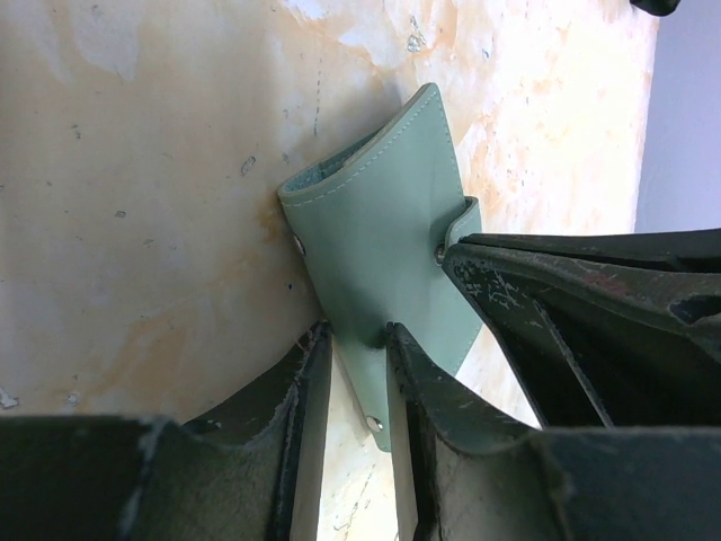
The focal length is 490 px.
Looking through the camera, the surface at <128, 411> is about 10.7cm away.
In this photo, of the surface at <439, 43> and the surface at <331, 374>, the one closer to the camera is the surface at <331, 374>.
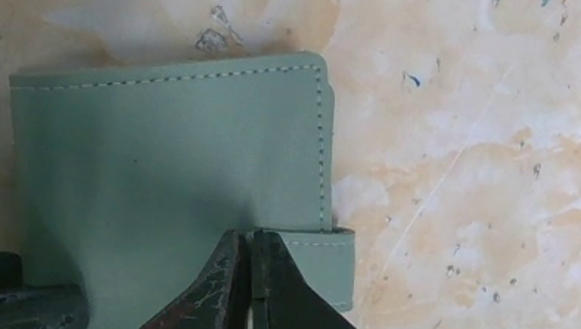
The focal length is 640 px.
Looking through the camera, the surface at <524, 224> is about 20.6cm away.
